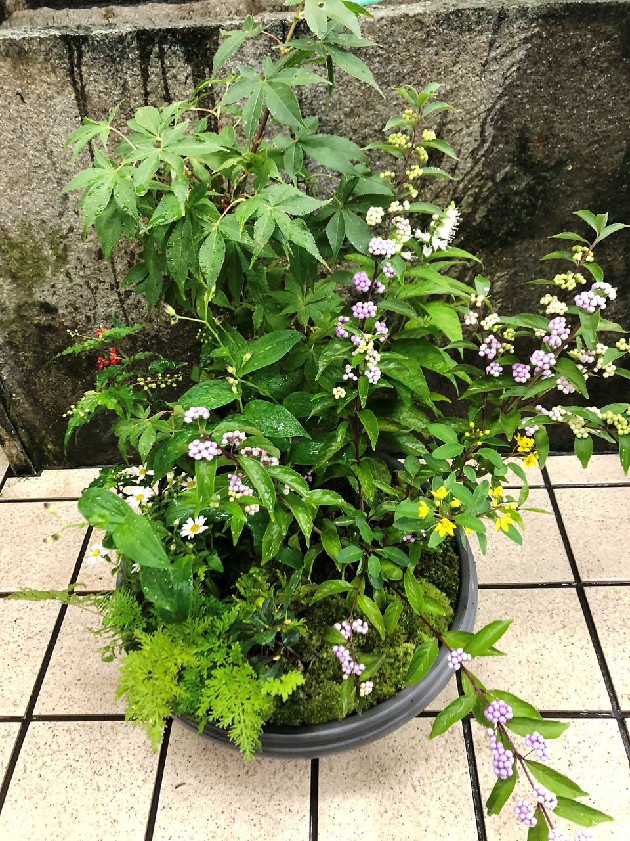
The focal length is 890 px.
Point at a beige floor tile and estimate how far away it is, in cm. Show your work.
Pixel: (542, 650)
Opposite edges: (491, 589), (592, 709)
Span in the image = √((592 - 491)² + (709 - 589)²) = 157 px
True span ≈ 11.0 cm
Depth = focal length × true span / span in the image = 890 × 11.0 / 157 = 62.4 cm
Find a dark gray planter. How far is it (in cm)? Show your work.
Pixel: (380, 713)
Opposite edges: (233, 748), (476, 612)
Span in the image = √((476 - 233)² + (748 - 612)²) = 278 px
True span ≈ 16.2 cm
Depth = focal length × true span / span in the image = 890 × 16.2 / 278 = 51.9 cm
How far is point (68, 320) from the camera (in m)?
0.678
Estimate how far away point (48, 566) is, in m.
0.705
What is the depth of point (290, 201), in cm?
43.0
